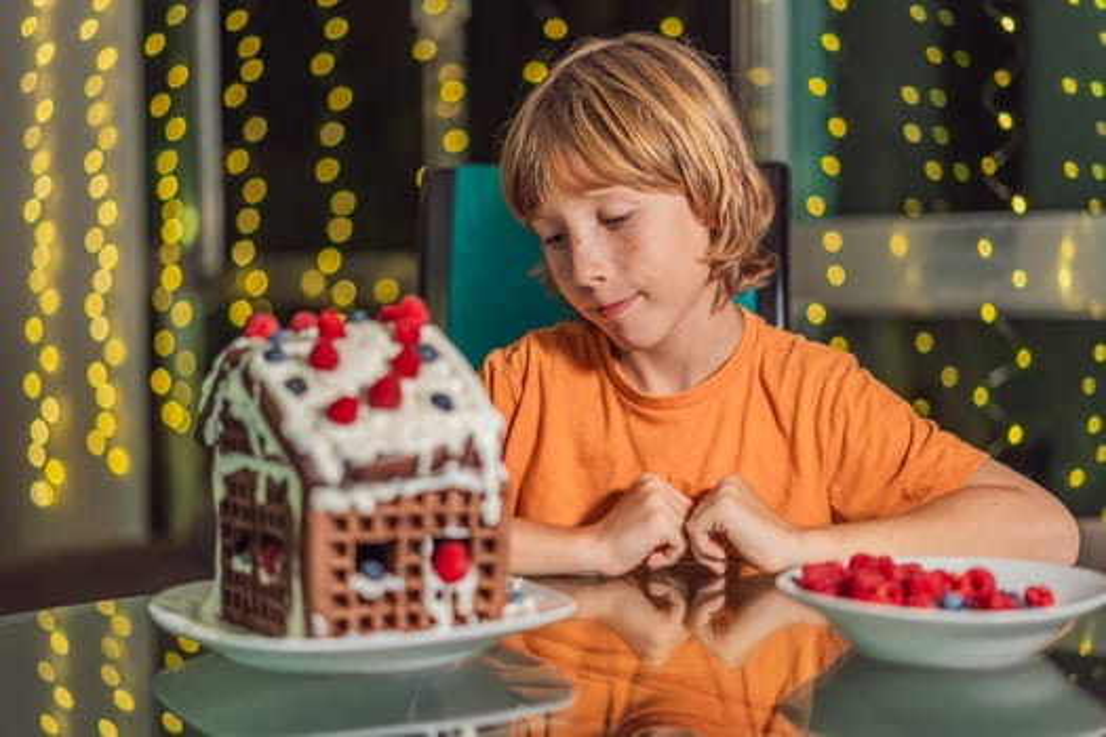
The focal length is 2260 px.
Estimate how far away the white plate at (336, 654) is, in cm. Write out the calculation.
Endpoints: (148, 614), (574, 611)
True span: about 22.0 cm
Span in the image = sqrt((574 - 148)^2 + (614 - 611)^2) = 426 px
Distance = focal length * true span / span in the image = 2260 * 22.0 / 426 = 116.7 cm
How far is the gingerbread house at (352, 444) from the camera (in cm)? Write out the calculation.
Endpoints: (335, 311), (335, 637)
True span: about 17.1 cm
Span in the image = 637 - 311 = 326 px
Distance = focal length * true span / span in the image = 2260 * 17.1 / 326 = 118.5 cm
